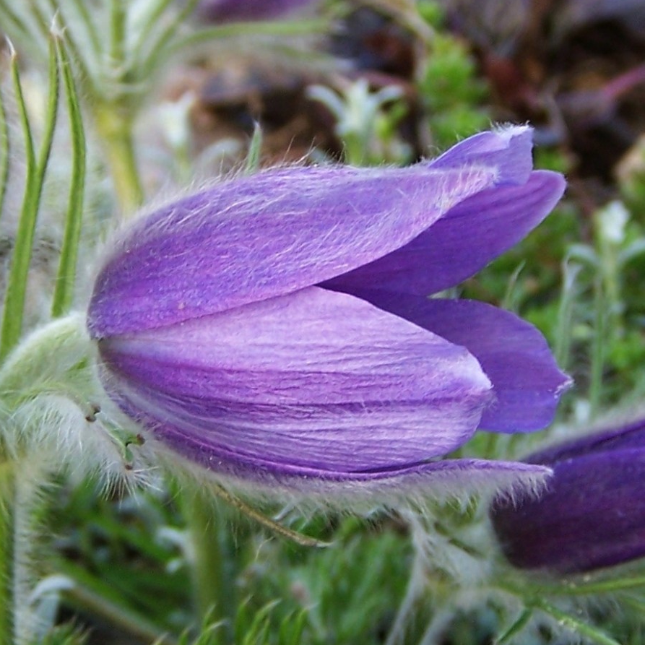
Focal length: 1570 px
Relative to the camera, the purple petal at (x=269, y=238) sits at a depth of 143mm.
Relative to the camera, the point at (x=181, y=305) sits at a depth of 145mm.
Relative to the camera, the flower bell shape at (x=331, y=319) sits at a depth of 138mm.
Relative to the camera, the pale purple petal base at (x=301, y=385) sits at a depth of 139mm.
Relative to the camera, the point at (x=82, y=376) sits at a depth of 155mm.
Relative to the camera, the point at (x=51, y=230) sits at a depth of 180mm.
